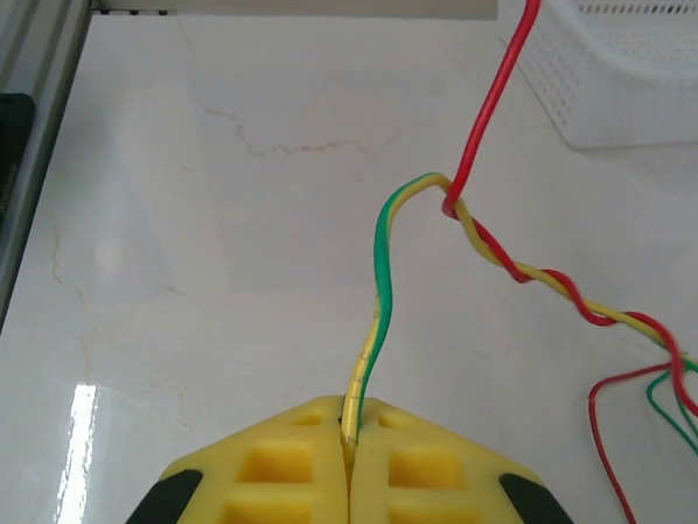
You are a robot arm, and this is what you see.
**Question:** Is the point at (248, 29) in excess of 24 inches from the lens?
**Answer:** No

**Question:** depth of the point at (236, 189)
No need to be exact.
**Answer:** 13 inches

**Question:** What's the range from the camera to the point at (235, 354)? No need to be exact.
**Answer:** 11 inches

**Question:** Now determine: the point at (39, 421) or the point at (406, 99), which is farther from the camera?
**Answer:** The point at (406, 99)

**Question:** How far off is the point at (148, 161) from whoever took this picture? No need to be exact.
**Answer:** 14 inches

